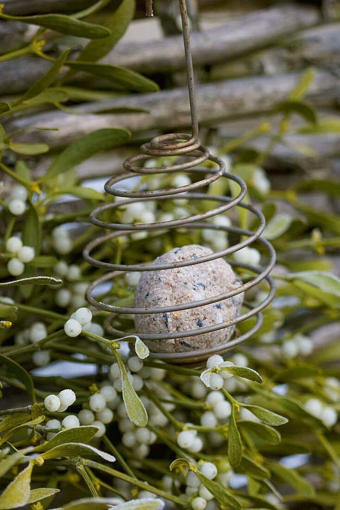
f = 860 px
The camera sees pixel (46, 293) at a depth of 0.589 m.
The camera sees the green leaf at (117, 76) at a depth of 0.548 m.
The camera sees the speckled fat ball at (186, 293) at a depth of 0.469 m.
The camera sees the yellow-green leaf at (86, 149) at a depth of 0.542 m.
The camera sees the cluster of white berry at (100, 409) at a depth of 0.498 m.
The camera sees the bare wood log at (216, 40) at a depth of 0.675 m.
